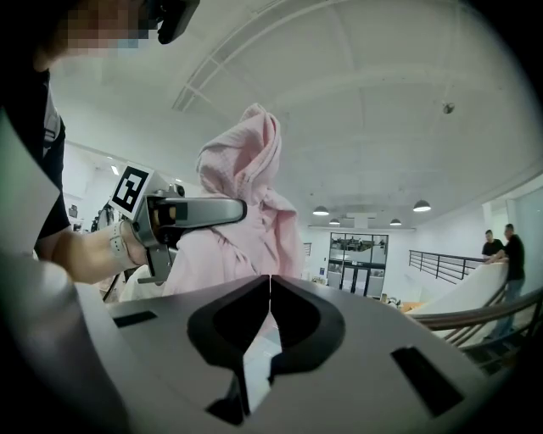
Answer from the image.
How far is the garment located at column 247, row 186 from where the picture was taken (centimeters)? 13.8 cm
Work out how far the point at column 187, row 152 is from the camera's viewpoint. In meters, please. 2.112 m
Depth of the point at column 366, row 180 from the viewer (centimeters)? 382.2 cm
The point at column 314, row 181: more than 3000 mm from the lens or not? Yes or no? Yes
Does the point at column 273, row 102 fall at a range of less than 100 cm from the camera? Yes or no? No
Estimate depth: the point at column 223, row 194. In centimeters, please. 14.2 cm
